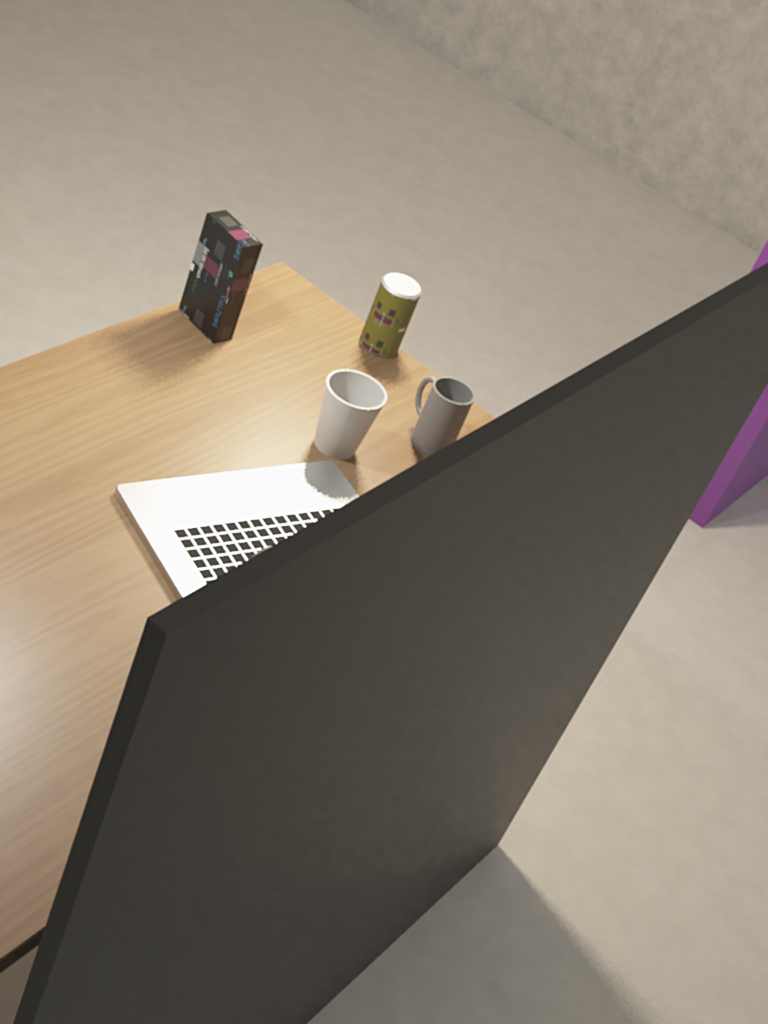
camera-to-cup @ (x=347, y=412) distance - 230 cm
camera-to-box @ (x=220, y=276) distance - 244 cm
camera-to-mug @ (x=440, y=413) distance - 240 cm
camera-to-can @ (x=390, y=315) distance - 256 cm
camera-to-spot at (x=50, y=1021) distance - 150 cm
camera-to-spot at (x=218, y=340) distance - 249 cm
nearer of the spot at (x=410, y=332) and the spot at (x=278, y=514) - The spot at (x=278, y=514)
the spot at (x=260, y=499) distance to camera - 222 cm
